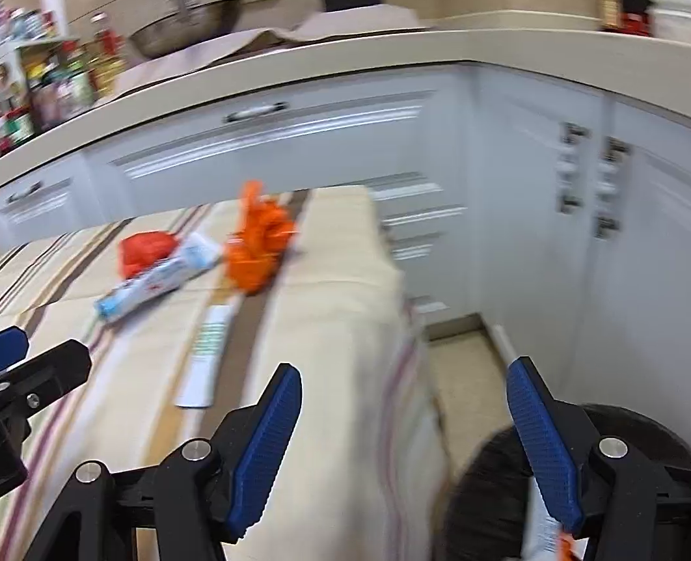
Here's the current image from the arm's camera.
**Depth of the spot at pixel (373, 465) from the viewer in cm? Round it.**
21 centimetres

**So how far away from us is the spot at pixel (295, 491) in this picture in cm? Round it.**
17 centimetres

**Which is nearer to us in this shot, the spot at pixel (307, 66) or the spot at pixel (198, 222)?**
The spot at pixel (198, 222)

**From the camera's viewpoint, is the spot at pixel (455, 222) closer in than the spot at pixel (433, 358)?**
Yes

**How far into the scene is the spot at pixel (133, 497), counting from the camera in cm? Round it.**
7 centimetres

